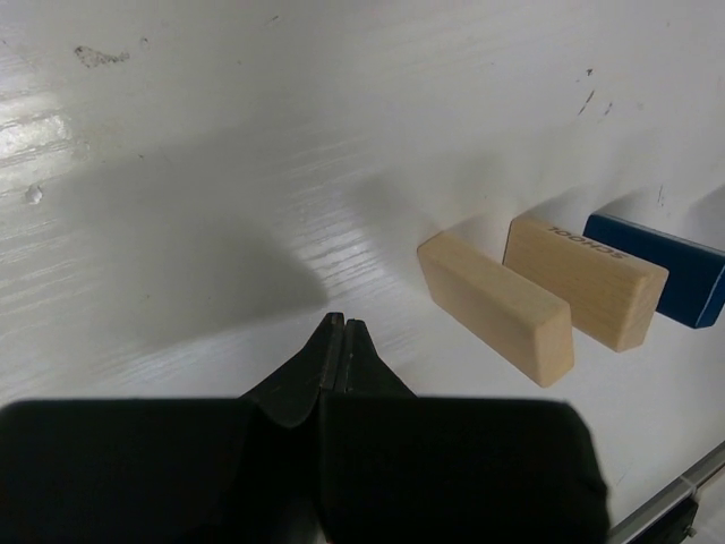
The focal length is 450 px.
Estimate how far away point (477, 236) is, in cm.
18.0
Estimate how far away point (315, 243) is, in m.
0.15
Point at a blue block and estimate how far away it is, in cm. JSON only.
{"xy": [693, 295], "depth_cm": 17.3}
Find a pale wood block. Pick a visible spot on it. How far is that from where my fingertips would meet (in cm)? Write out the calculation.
Where the fingertips would meet: pixel (344, 326), depth ~ 14.9 cm
Pale wood block: pixel (525, 322), depth ~ 12.8 cm
Ahead = object depth - fingertip depth = 12.8 - 14.9 = -2.1 cm
Right of the fingertips ~ 5.3 cm
Down from the fingertips ~ -0.3 cm
Straight-line distance = sqrt(ahead**2 + right**2 + down**2) = sqrt((-2.1)**2 + 5.3**2 + (-0.3)**2) = 5.7 cm
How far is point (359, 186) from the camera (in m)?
0.15
